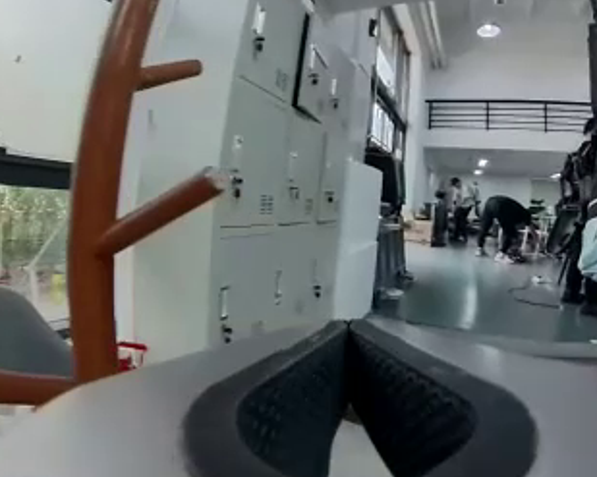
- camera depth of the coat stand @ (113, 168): 16.5cm.
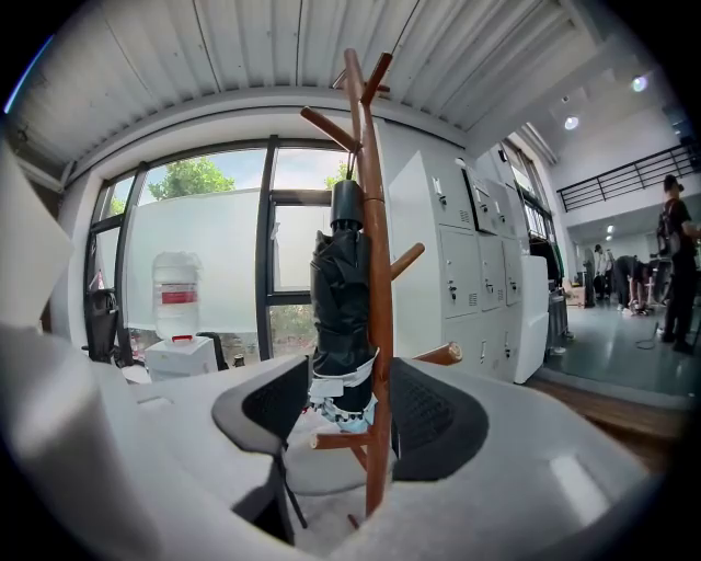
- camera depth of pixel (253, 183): 125.4cm.
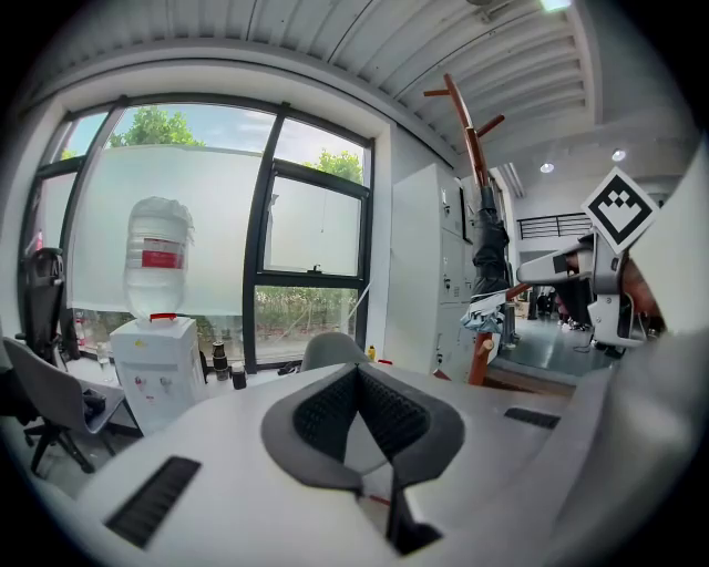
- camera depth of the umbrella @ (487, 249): 22.8cm.
